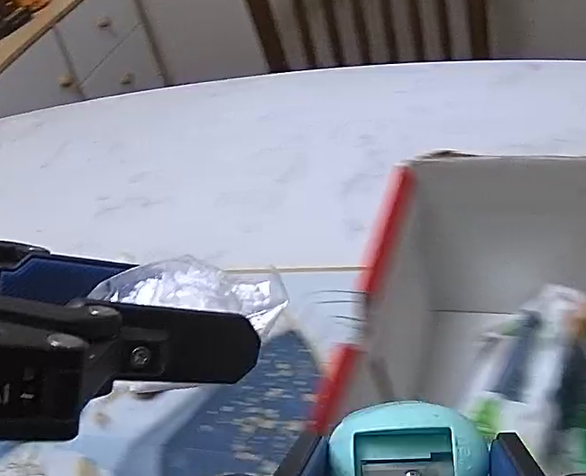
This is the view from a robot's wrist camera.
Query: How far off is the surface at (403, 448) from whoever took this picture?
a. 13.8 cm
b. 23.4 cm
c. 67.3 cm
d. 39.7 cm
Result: a
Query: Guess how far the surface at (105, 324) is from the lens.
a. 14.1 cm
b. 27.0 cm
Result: a
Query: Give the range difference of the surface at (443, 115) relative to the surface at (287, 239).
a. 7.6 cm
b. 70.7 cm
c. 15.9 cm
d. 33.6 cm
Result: a
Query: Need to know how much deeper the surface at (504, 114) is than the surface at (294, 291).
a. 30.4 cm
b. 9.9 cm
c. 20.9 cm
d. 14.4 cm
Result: b
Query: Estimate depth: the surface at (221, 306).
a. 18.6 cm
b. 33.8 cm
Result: a
